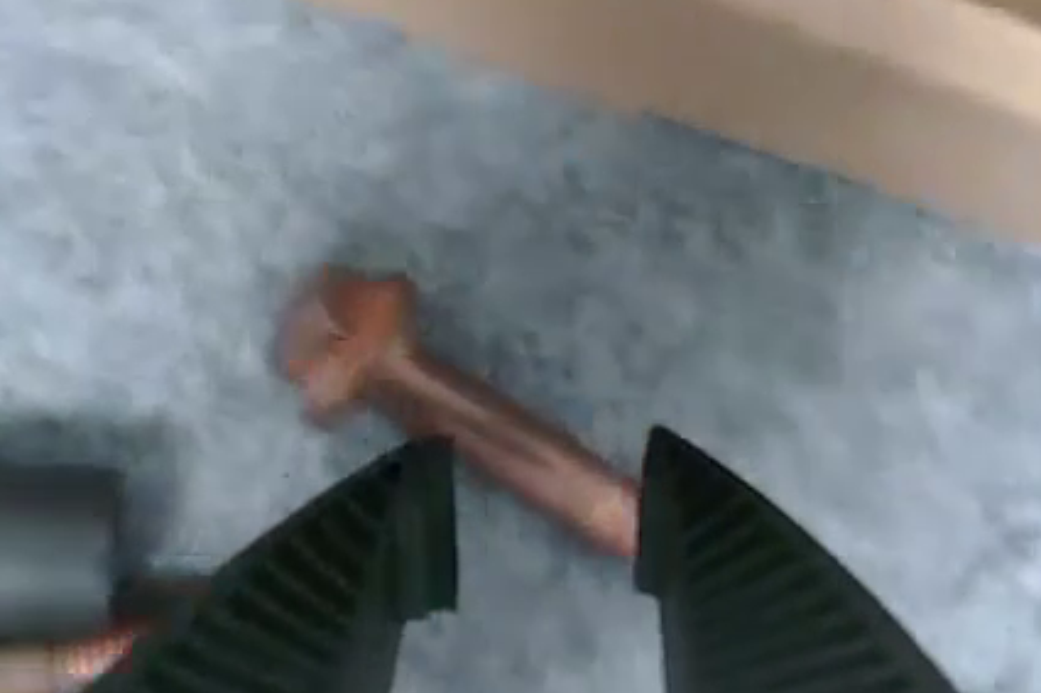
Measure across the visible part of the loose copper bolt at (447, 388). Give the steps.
True size ≈ 4.5 cm
Edges: (284, 314), (609, 462)
Size in pixels = √((609 - 284)² + (462 - 314)²) = 357 px
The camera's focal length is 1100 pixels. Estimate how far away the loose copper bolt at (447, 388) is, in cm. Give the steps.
Depth = focal length · true size / size in pixels = 1100 · 4.5 / 357 = 13.9 cm
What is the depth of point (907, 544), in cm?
16.4
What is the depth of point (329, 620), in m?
0.101
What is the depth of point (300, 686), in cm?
9.3
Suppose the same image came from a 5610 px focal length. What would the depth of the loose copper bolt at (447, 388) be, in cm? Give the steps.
Depth = focal length · true size / size in pixels = 5610 · 4.5 / 357 = 70.7 cm
